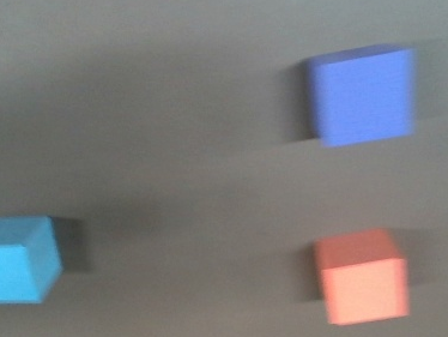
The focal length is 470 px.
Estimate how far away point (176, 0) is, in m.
0.36
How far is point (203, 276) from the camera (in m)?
0.47
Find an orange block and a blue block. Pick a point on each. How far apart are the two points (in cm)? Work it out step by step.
Orange block: at (361, 265), depth ≈ 39.4 cm
Blue block: at (12, 263), depth ≈ 40.6 cm
Offset in the image plane ≈ 30.2 cm
Depth offset = 40.6 − 39.4 = 1.2 cm
Distance = √(offset in the image plane² + depth offset²) = √(30.2² + 1.2²) = 30.2 cm
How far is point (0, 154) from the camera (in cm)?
42.6
